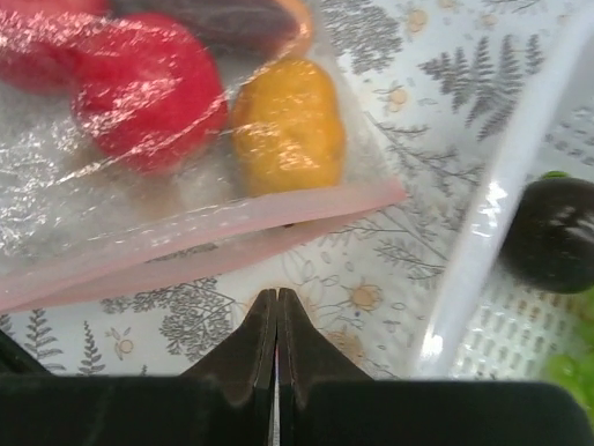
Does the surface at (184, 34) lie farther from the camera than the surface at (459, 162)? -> No
